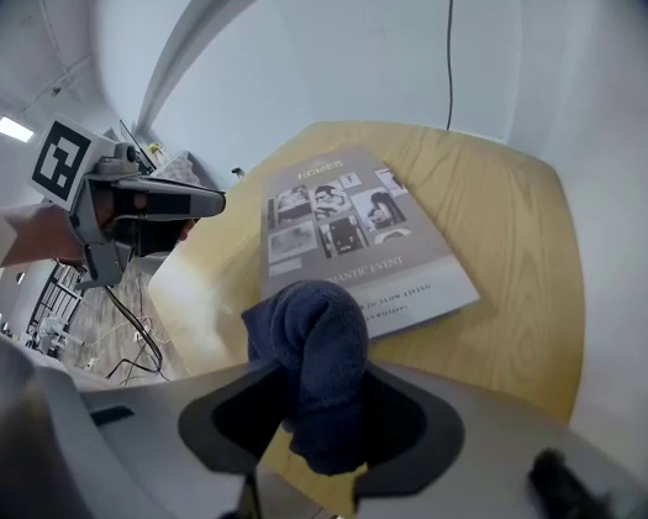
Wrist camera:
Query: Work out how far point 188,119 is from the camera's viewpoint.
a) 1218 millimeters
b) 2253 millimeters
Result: a
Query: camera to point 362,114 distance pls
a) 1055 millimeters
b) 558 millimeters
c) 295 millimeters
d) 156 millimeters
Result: b
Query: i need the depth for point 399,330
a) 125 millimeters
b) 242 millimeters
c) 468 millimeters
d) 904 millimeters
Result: a
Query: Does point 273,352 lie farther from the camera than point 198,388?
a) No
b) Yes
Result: b
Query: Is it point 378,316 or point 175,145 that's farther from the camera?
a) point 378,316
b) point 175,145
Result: b
